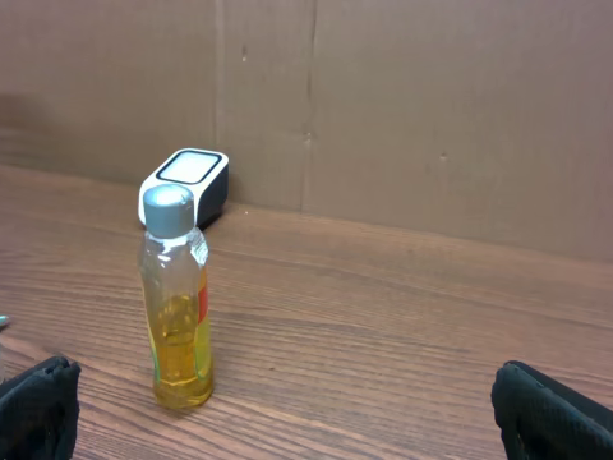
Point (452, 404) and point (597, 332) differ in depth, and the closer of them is point (452, 404).
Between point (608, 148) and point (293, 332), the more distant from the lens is point (608, 148).
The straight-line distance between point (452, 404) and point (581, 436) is 291 mm.
